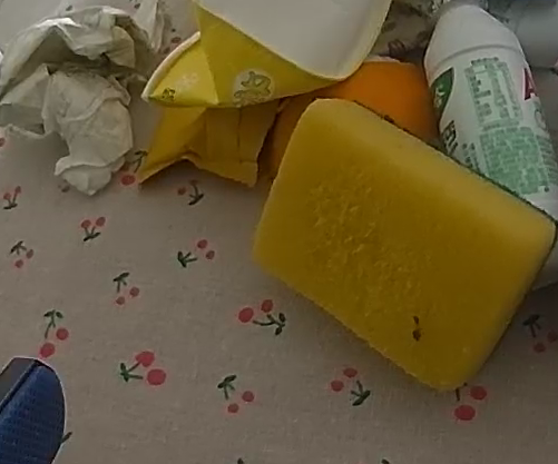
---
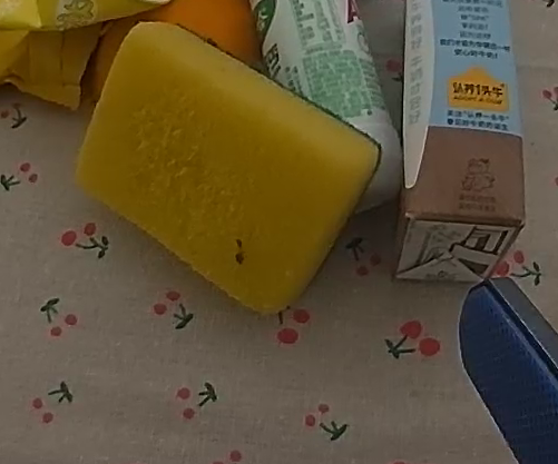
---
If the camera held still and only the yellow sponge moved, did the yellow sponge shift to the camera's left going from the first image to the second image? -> yes
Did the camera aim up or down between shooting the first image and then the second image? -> down
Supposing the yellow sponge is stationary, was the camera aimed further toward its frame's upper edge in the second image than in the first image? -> no
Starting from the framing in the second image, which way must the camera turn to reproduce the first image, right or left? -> left
